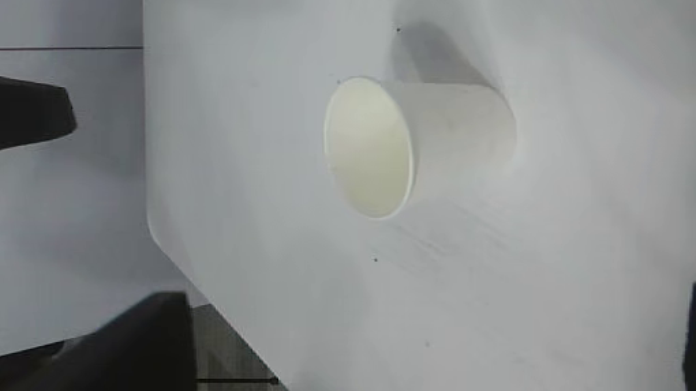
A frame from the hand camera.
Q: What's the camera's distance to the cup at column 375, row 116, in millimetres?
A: 332mm.
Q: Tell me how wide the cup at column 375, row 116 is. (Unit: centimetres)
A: 5.6cm.
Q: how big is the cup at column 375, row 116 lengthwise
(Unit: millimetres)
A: 90mm.
